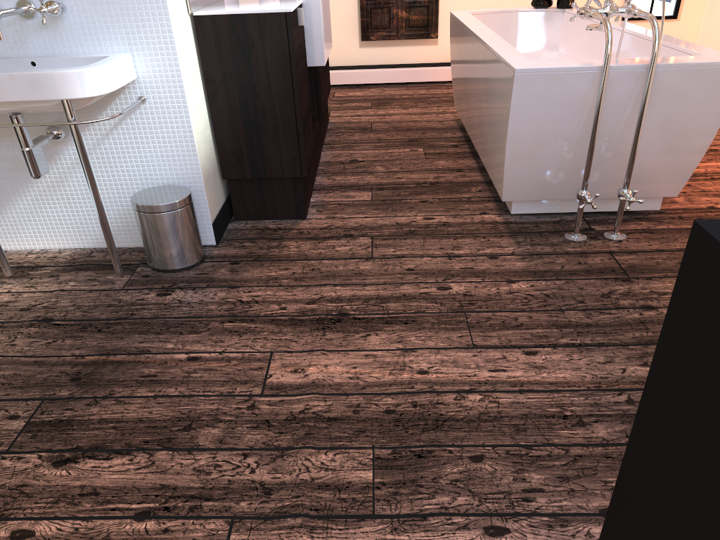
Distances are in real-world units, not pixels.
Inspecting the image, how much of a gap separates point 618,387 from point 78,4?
209 cm

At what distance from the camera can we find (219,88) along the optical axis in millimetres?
2467

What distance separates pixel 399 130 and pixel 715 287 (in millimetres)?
3557

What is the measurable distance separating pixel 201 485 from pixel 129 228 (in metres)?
1.43

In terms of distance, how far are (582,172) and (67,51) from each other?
77.6 inches

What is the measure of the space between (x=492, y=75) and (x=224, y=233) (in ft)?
4.31

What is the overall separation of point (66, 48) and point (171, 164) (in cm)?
51

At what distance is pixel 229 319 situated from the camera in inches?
80.9

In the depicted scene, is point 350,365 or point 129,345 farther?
point 129,345

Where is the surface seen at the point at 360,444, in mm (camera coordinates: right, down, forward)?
(1, 368, 1530)

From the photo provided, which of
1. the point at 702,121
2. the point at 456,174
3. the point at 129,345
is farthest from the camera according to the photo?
the point at 456,174

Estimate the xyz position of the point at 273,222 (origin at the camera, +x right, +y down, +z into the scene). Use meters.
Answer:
(-0.38, -0.32, 2.76)

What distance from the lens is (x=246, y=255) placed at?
2.47 m

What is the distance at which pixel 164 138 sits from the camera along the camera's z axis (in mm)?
2327

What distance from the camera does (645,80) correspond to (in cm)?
221

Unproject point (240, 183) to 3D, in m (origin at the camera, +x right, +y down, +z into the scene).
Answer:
(-0.52, -0.48, 2.70)

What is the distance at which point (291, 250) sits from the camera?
2499 mm

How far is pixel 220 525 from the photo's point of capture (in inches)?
52.8

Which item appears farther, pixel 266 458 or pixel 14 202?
pixel 14 202

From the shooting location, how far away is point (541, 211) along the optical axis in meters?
2.68

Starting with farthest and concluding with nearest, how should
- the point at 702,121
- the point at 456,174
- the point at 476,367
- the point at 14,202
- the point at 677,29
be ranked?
the point at 677,29, the point at 456,174, the point at 14,202, the point at 702,121, the point at 476,367

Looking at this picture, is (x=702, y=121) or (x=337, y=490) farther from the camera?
(x=702, y=121)

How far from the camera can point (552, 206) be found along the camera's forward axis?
266 cm
